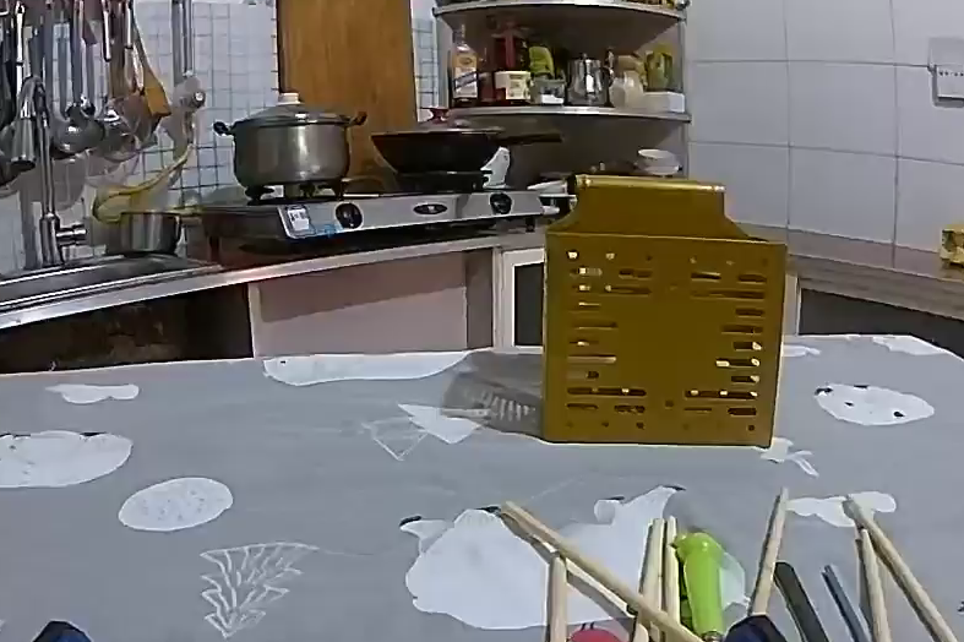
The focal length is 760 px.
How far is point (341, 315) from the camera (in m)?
1.44
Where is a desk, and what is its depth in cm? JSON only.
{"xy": [221, 614], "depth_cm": 29.6}
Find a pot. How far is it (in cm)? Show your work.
Pixel: (287, 145)
Edge pixels: (232, 156), (350, 147)
Span in pixels = sqrt((350 - 232)^2 + (156 - 147)^2) = 118 px
Actual span: about 24.5 cm
Depth = focal length * actual span / span in pixels = 760 * 24.5 / 118 = 157.8 cm
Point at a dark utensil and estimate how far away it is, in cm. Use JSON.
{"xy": [815, 627], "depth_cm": 26.4}
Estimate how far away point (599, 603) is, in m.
0.30
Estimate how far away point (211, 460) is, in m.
0.45
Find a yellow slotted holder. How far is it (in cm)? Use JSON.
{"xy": [660, 333], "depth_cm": 44.3}
